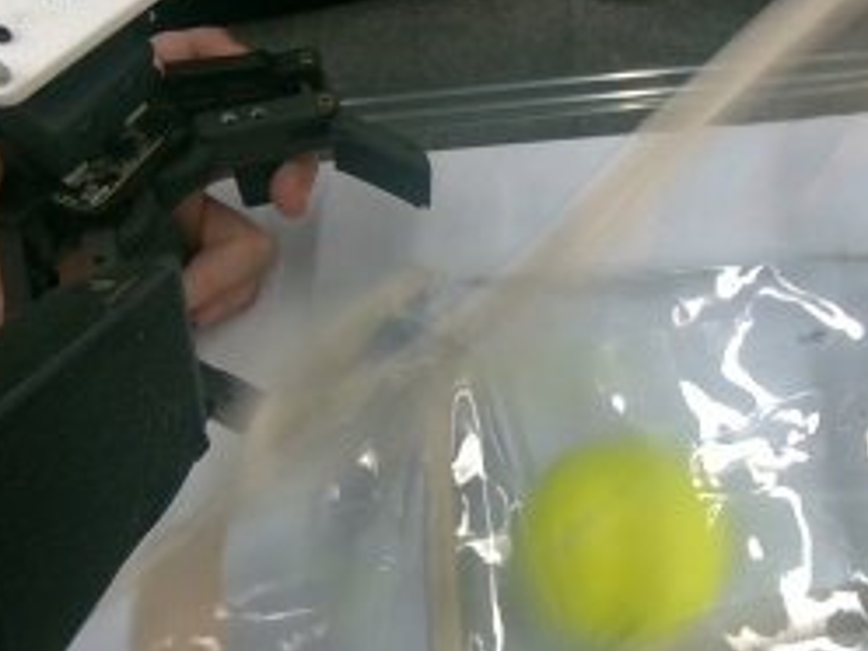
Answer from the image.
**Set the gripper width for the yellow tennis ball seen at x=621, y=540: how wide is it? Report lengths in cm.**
7.7 centimeters

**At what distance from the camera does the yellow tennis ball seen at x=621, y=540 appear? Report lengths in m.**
0.275 meters

